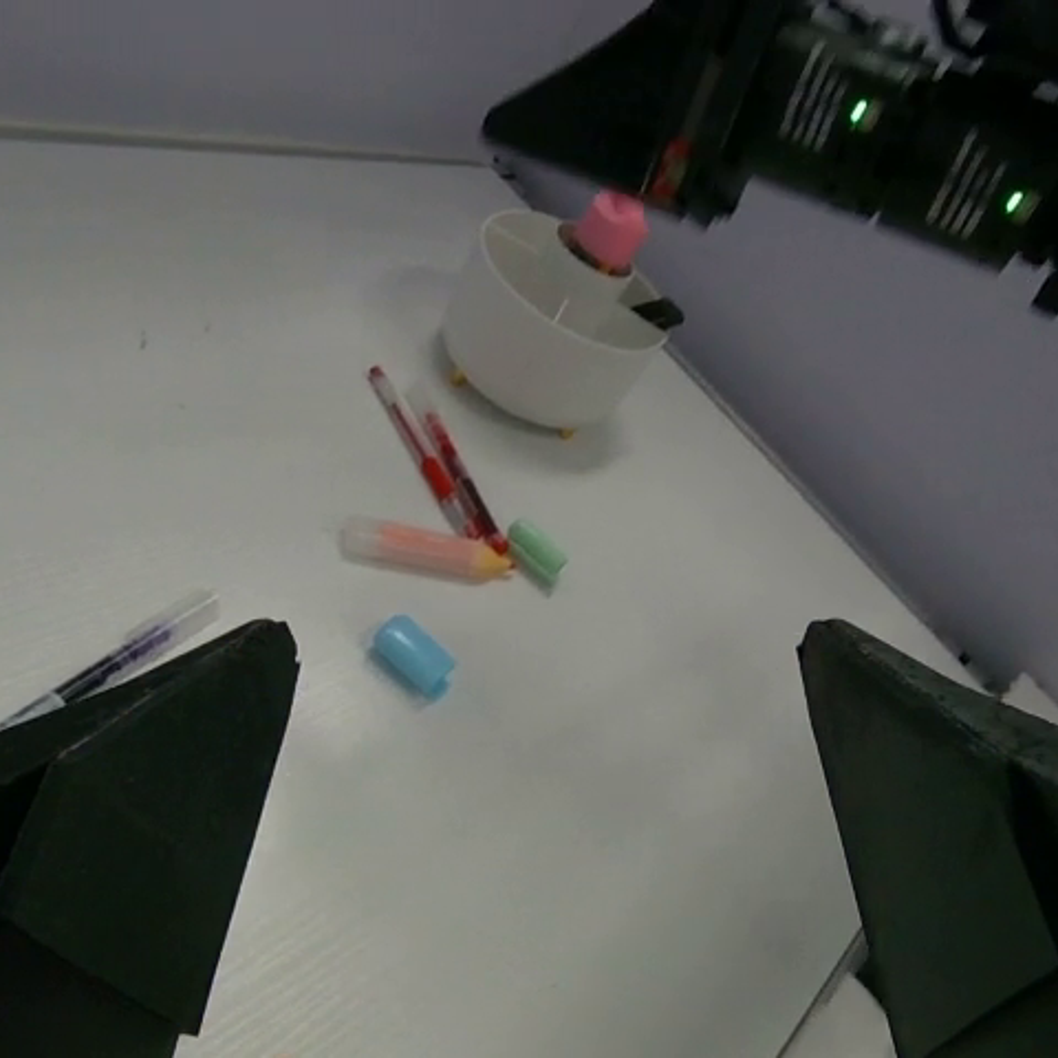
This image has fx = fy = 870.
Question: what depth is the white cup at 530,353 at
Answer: 56.6 centimeters

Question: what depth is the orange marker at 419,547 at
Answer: 48.4 centimeters

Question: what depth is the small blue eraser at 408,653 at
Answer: 43.2 centimeters

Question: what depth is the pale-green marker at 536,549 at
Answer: 52.3 centimeters

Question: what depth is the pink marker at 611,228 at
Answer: 55.7 centimeters

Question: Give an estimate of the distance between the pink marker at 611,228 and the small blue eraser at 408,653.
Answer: 30.7 centimeters

